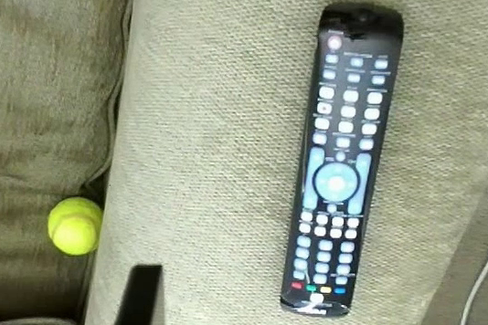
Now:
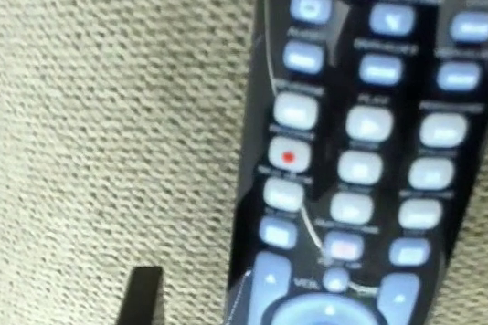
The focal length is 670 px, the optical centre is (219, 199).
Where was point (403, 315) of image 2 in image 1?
[364, 171]
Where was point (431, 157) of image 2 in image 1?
[370, 107]
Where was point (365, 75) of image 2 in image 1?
[348, 80]
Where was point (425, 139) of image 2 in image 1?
[368, 101]
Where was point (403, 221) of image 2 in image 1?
[362, 131]
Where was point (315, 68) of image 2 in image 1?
[332, 78]
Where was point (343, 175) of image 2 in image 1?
[341, 114]
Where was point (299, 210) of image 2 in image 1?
[326, 129]
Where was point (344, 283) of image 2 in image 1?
[343, 157]
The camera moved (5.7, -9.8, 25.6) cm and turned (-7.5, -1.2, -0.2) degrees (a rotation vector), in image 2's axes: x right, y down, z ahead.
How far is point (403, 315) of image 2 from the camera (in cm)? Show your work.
Match in image 1: (364, 171)
Lens distortion: small
With the camera's turn undone = (364, 171) rotated by (7.5, 1.2, 0.2) degrees = (381, 82)
Parallax in y = 82 - 315 = -233 px
Pixels from centre = 82 - 199 = -117 px
Depth = (focal length * move down - pixels from centre * move ahead) / parallax = (670 * (-9.8) - (-117) * 25.6) / (-233) = (-6566 - (-2995.2)) / (-233) = -3570.8 / (-233) = 15.3 cm
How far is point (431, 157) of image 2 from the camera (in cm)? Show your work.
Match in image 1: (370, 107)
Lens distortion: small
With the camera's turn undone = (370, 107) rotated by (7.5, 1.2, 0.2) degrees = (390, 15)
Parallax in y = 15 - 157 = -142 px
Pixels from centre = 15 - 199 = -184 px
Depth = (focal length * move down - pixels from centre * move ahead) / parallax = (670 * (-9.8) - (-184) * 25.6) / (-142) = (-6566 - (-4710.4)) / (-142) = -1855.6 / (-142) = 13.1 cm
